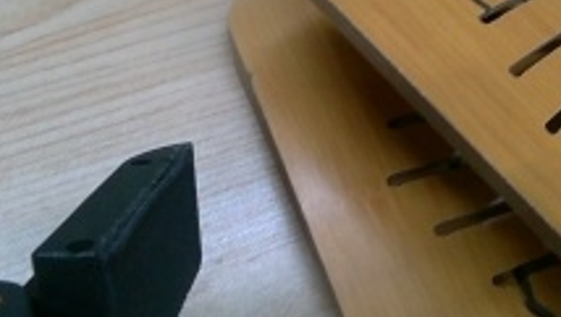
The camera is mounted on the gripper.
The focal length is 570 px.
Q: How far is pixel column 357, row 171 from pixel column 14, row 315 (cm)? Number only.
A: 9
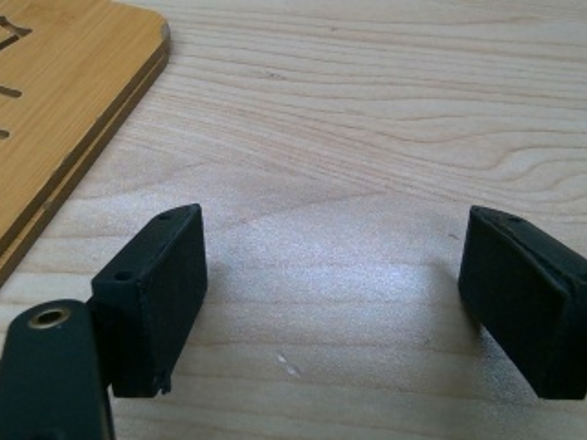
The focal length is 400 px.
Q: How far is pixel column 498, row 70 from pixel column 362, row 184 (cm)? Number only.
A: 7
